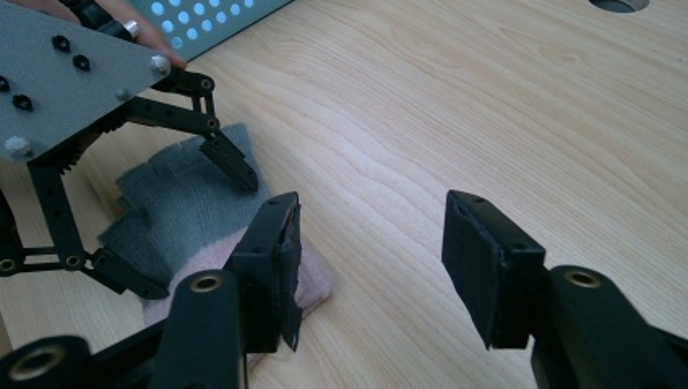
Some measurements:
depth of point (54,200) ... 15.8 centimetres
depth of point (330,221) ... 22.8 centimetres
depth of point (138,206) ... 22.5 centimetres
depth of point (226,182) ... 22.9 centimetres
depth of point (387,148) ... 25.3 centimetres
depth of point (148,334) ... 6.4 centimetres
